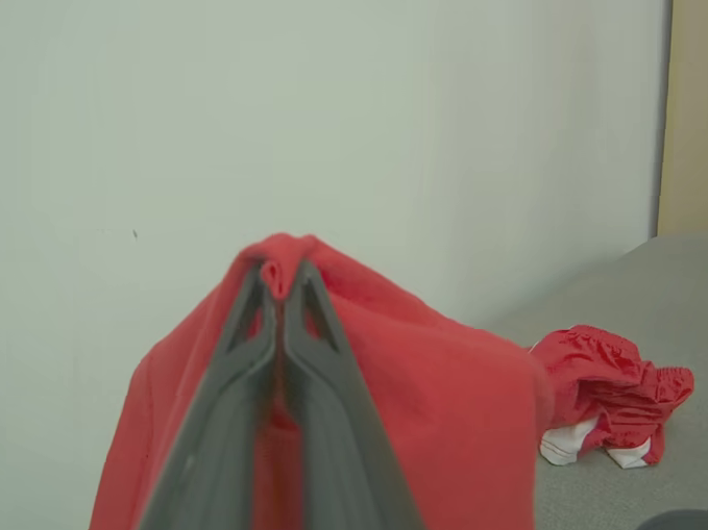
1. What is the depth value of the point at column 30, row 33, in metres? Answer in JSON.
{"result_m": 0.419}
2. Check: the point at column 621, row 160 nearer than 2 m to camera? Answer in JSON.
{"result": true}
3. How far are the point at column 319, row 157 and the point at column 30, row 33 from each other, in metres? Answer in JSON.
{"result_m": 0.369}
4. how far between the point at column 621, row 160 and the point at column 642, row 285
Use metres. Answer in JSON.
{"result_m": 0.485}
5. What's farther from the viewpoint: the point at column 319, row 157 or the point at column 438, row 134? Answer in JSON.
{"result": "point at column 438, row 134"}
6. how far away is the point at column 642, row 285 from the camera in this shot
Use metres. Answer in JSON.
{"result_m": 0.949}
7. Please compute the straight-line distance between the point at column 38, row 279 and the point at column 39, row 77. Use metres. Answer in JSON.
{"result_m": 0.197}
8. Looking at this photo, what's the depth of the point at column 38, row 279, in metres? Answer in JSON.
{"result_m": 0.467}
